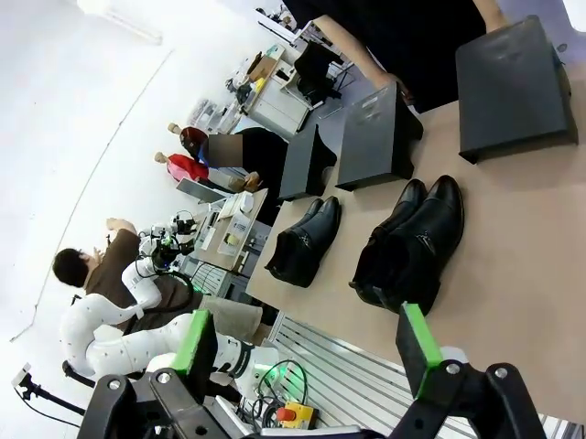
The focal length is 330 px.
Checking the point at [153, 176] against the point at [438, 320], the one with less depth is the point at [438, 320].
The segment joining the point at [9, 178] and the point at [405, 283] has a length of 5.683 m.
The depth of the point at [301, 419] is 0.768 m.
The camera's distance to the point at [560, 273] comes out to 0.338 m.
